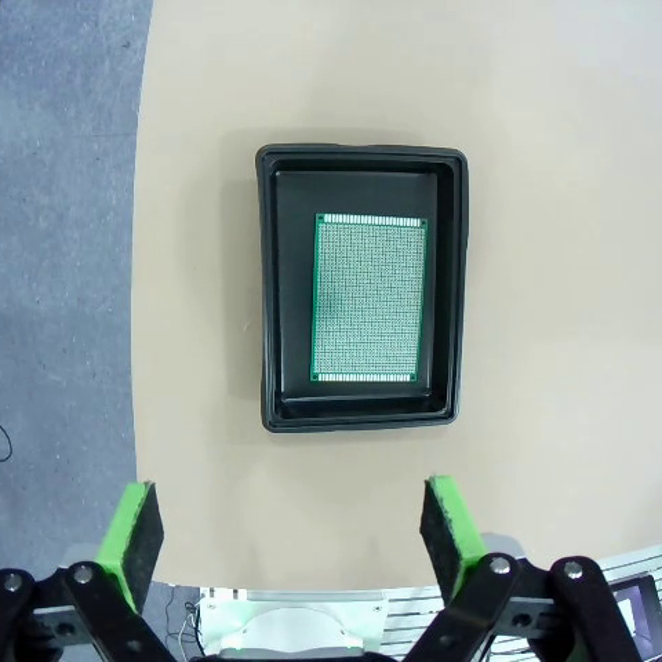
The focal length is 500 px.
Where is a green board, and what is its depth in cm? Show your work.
Pixel: (368, 276)
Endpoints: (365, 381), (371, 216)
Size in the image = √((371 - 365)² + (381 - 216)²) = 165 px
Actual size ≈ 11.9 cm
Distance = focal length × actual size / size in the image = 500 × 11.9 / 165 = 36.1 cm
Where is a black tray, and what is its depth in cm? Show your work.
Pixel: (305, 179)
Endpoints: (361, 146), (361, 428)
Size in the image = 428 - 146 = 282 px
Actual size ≈ 18.9 cm
Distance = focal length × actual size / size in the image = 500 × 18.9 / 282 = 33.5 cm
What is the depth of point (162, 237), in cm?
33.5
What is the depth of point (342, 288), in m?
0.35
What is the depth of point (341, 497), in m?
0.39
